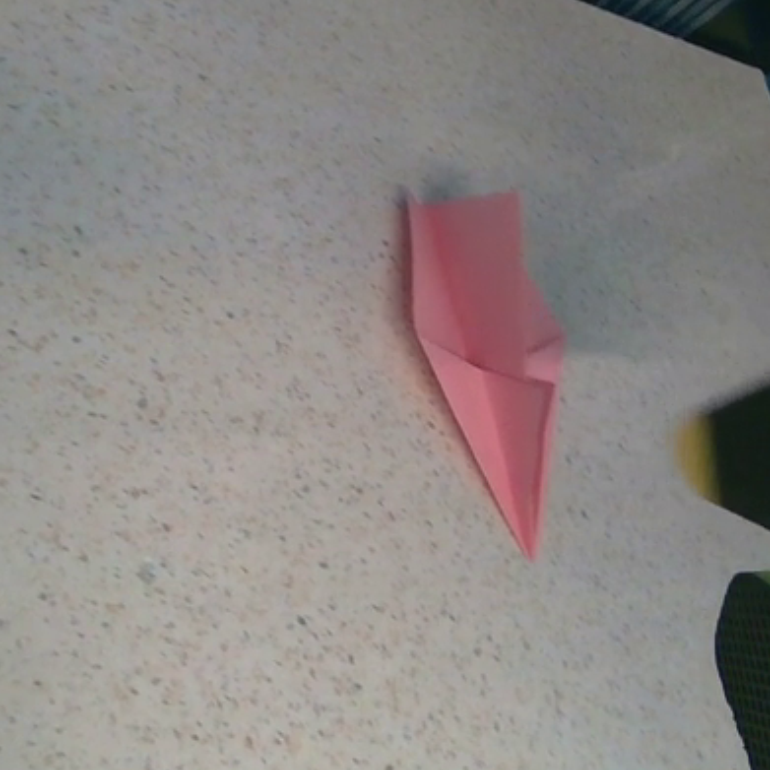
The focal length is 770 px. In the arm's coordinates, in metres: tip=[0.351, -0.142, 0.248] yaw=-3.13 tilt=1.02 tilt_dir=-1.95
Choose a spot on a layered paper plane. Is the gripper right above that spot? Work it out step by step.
Layered paper plane: at (489, 335)
Where the gripper would land: (18, 652)
Error right in the picture ~ 0.215 m
Error up in the picture ~ 0.166 m
Picture right, in the arm's axes = (cos(yaw), sin(yaw)) = (cos(-3.13), sin(-3.13)) = (-1.000, -0.012)
Picture up, in the arm's axes = (-sin(yaw), cos(yaw)) = (0.012, -1.000)
Move = error right * picture right + error up * picture up = 0.215 * (-1.000, -0.012) + 0.166 * (0.012, -1.000) = (-0.213, -0.169) m
Goal = tip + move = (0.351, -0.142) + (-0.213, -0.169) = (0.138, -0.311) m
Length of the move = sqrt((-0.213)**2 + (-0.169)**2) = 0.272 m
Lined up (within 0.02 m)? 0.272 >= 0.02, so no
